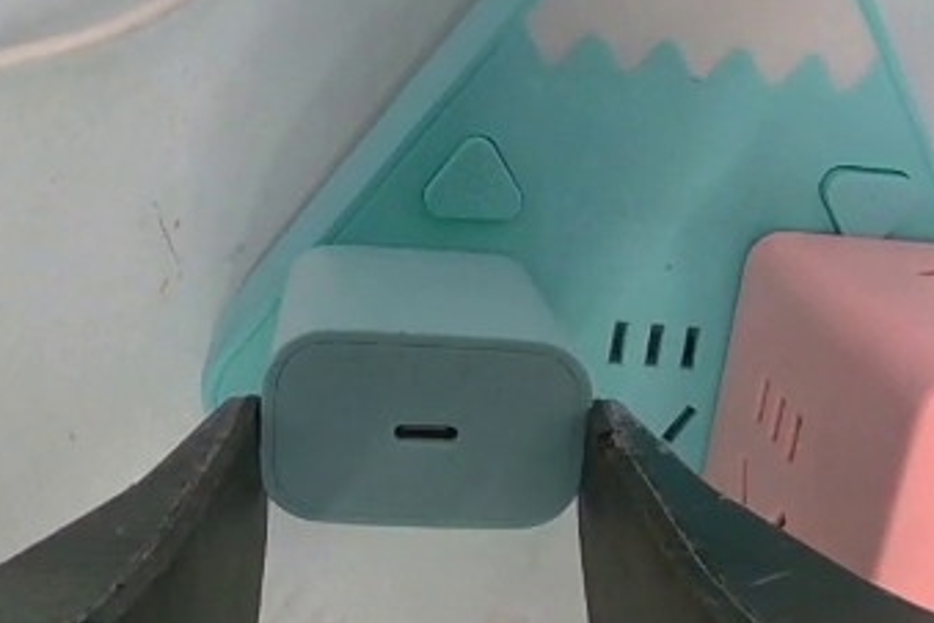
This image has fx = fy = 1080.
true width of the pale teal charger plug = 4 cm
